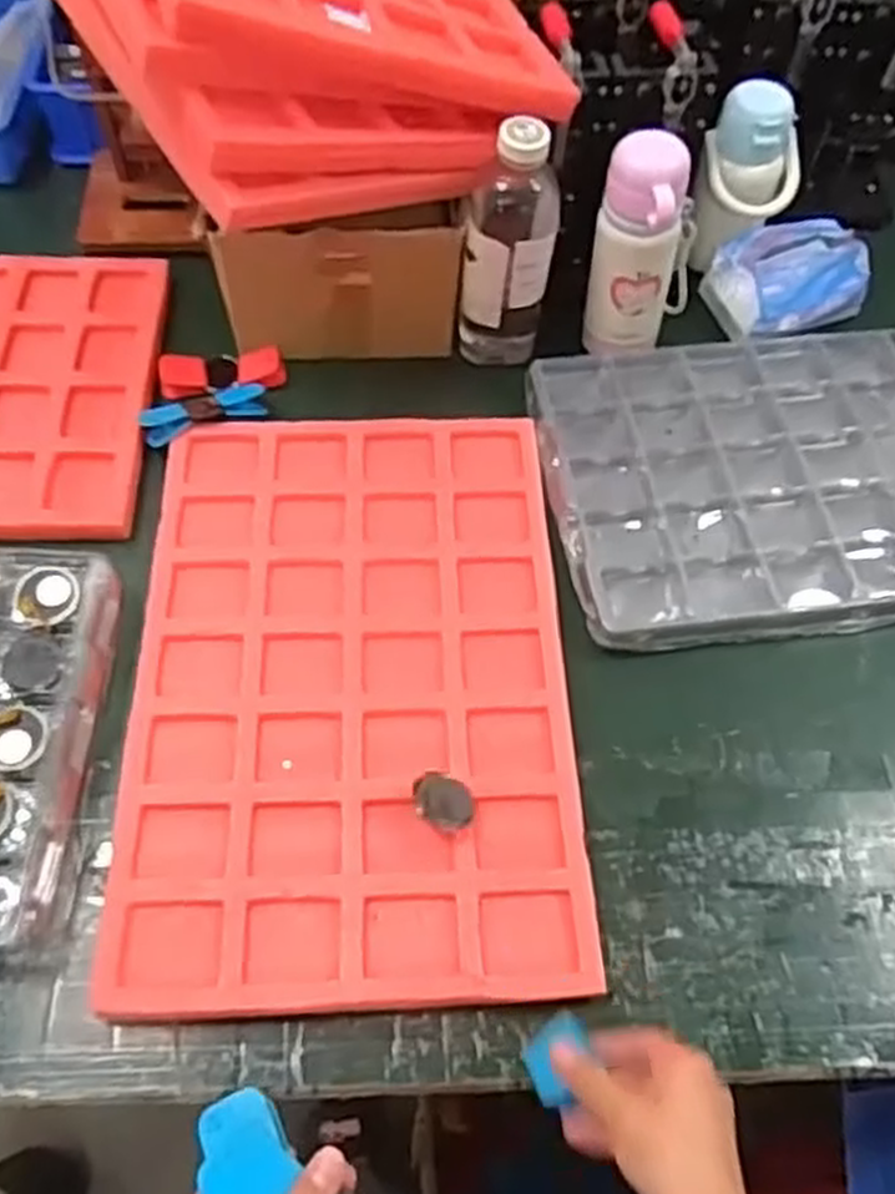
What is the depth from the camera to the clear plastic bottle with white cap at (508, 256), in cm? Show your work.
Edges: (522, 114), (495, 366)
Actual size across the view ≈ 23.0 cm
Size in pixels = √((522 − 495)² + (366 − 114)²) = 253 px
Focal length ≈ 950 px
Distance = focal length × actual size ÷ size in pixels = 950 × 23.0 ÷ 253 = 86.4 cm
